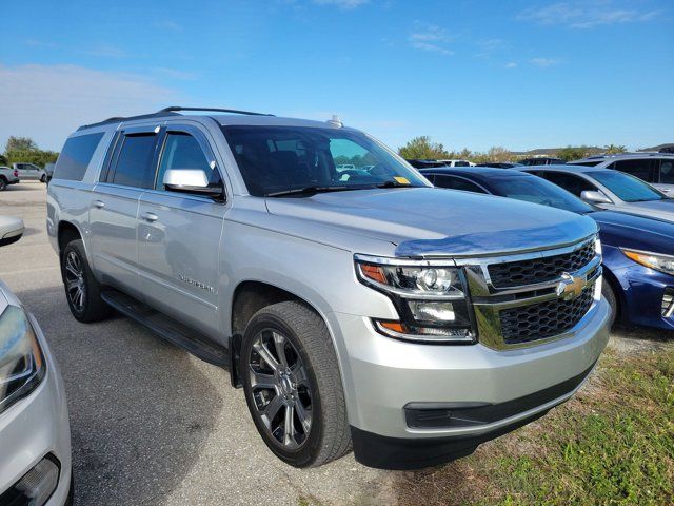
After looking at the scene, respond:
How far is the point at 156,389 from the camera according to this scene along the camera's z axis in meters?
3.42

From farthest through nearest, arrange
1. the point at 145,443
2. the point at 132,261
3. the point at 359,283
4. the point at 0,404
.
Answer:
1. the point at 132,261
2. the point at 145,443
3. the point at 359,283
4. the point at 0,404

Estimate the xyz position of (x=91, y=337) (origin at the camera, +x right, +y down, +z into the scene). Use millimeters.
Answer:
(-2199, 758, 4414)

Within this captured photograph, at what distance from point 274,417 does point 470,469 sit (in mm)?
1049

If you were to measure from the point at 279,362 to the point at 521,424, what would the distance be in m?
1.19

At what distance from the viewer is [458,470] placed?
2.54 metres

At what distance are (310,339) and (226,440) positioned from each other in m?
1.02

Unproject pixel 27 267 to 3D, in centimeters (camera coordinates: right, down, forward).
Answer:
(-470, 22, 750)

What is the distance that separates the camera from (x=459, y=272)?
2.00m

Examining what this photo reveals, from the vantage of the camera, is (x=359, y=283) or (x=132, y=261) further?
(x=132, y=261)

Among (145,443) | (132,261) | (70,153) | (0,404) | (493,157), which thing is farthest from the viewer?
(493,157)

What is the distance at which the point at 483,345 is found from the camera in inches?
79.1

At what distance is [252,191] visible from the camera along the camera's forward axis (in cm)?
290

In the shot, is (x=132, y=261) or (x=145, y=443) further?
(x=132, y=261)

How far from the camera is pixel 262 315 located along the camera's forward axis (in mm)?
2498

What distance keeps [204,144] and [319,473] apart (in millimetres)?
2126

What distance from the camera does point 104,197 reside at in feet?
13.7

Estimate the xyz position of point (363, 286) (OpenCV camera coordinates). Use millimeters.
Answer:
(112, 138, 2053)

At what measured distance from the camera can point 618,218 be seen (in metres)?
4.81

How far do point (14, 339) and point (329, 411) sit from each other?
1.26 metres

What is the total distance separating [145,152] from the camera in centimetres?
388

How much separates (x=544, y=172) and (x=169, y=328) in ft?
19.8
